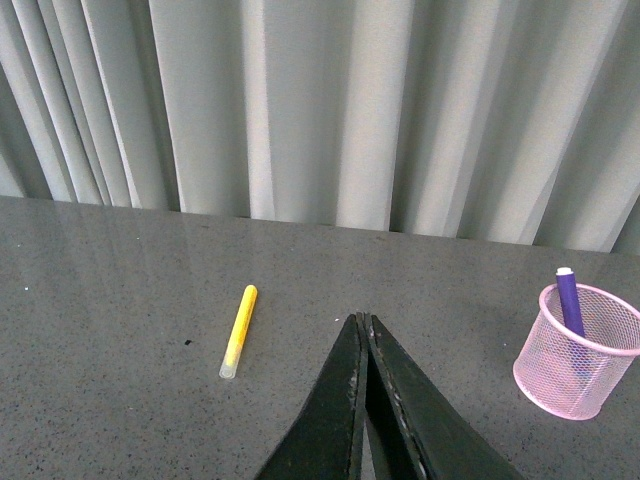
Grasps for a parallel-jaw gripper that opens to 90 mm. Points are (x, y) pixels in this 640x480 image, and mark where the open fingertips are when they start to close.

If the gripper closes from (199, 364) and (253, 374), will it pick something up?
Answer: No

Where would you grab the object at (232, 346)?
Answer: [[226, 328], [257, 330]]

